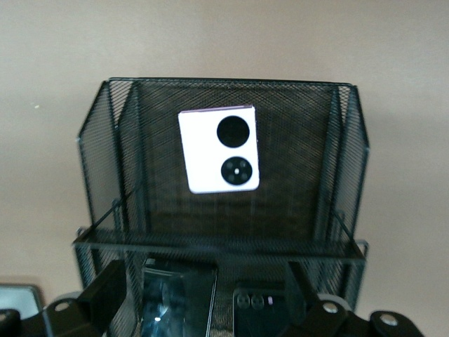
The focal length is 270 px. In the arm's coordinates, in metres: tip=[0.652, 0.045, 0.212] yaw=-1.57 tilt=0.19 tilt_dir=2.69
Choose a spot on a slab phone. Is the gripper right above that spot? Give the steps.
Slab phone: pixel (176, 298)
Going straight down, the gripper lands at: (224, 193)
Error right in the image: about -0.044 m
Error up in the image: about -0.090 m
Image right, in the arm's axes = (cos(yaw), sin(yaw)) = (cos(-1.57), sin(-1.57)) = (0.001, -1.000)
Image up, in the arm's axes = (-sin(yaw), cos(yaw)) = (1.000, 0.001)
Move = error right * image right + error up * image up = -0.044 * (0.001, -1.000) + (-0.090) * (1.000, 0.001) = (-0.090, 0.044) m
Target = tip + move = (0.652, 0.045) + (-0.090, 0.044) = (0.562, 0.089) m
Length of the move = sqrt((-0.090)^2 + 0.044^2) = 0.100 m
Lined up (within 0.02 m)? 0.100 >= 0.02, so no
